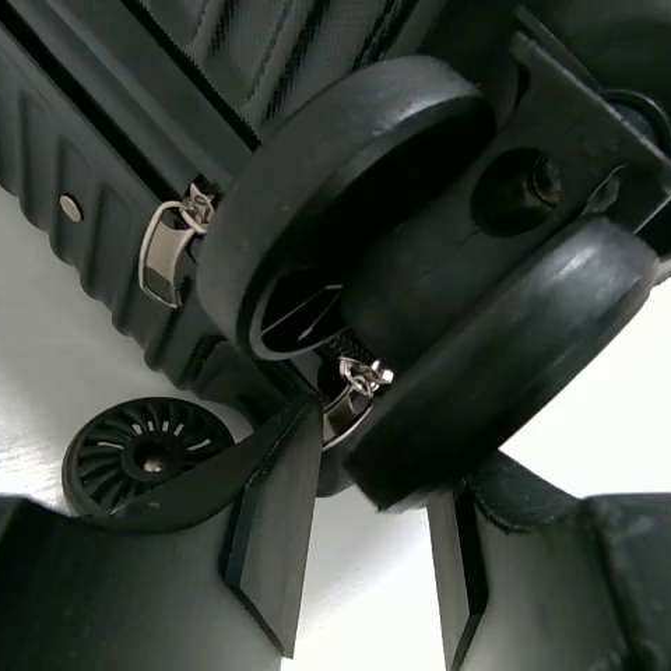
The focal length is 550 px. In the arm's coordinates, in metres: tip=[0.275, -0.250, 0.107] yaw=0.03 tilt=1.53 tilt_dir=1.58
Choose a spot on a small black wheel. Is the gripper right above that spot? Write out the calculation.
Small black wheel: at (101, 462)
Going straight down, the gripper lands at: (360, 404)
Offset right in the image ≈ -0.056 m
Offset up in the image ≈ 0.005 m, ignoring height (the point only appears below the landing spot because of the viewpoint)
Image right, in the arm's axes = (cos(yaw), sin(yaw)) = (cos(0.03), sin(0.03)) = (1.000, 0.030)
Image up, in the arm's axes = (-sin(yaw), cos(yaw)) = (-0.030, 1.000)
Move = offset right · image right + offset up · image up = -0.056 · (1.000, 0.030) + 0.005 · (-0.030, 1.000) = (-0.056, 0.003) m
New position = tip + move = (0.275, -0.250) + (-0.056, 0.003) = (0.219, -0.247) m
Length of the move = √((-0.056)² + 0.003²) = 0.056 m
Lined up (within 0.02 m)? 0.056 ≥ 0.02, so no
